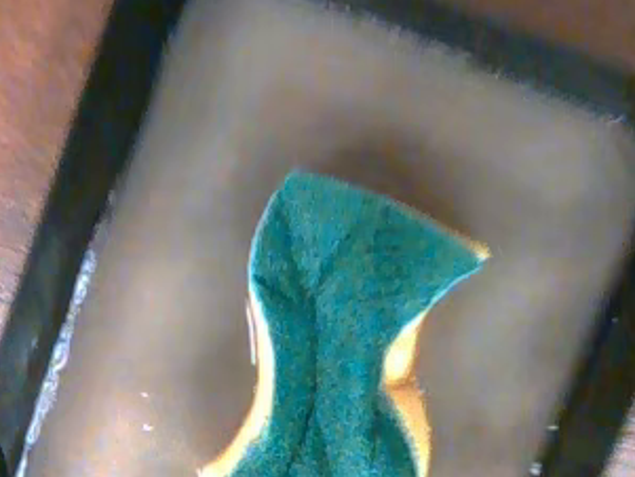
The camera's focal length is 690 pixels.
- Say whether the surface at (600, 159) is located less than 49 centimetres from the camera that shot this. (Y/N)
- Y
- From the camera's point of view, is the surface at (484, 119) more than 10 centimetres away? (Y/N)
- Y
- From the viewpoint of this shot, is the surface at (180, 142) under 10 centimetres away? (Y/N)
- N
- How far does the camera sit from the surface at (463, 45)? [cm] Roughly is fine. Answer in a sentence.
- It's 22 centimetres away.
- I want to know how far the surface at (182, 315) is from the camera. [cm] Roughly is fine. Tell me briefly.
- About 25 centimetres from the camera.
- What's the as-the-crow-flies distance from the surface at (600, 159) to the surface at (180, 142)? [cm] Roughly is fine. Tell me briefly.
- Straight line: 15 centimetres.
